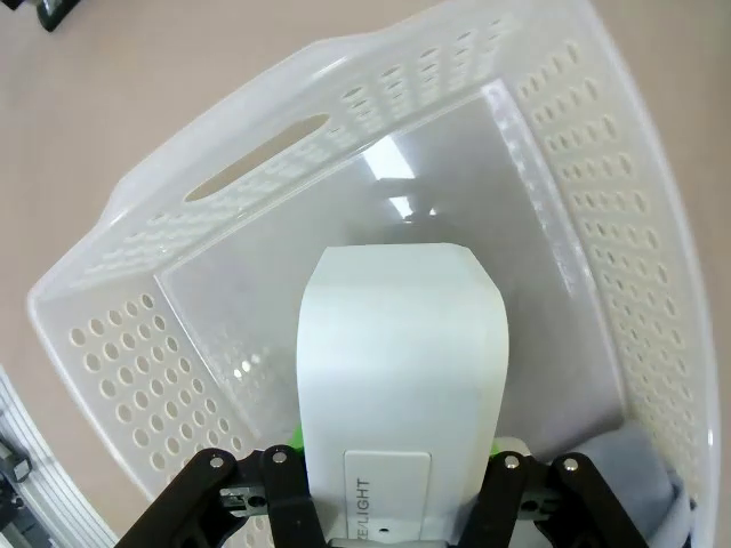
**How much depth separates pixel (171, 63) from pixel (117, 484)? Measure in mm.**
70

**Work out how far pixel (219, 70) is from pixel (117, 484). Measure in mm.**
285

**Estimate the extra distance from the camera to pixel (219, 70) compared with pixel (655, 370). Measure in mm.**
33

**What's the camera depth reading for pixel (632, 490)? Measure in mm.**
131

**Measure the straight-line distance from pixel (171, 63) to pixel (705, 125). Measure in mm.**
272

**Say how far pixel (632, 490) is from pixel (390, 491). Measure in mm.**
119

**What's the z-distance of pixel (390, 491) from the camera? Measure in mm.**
89

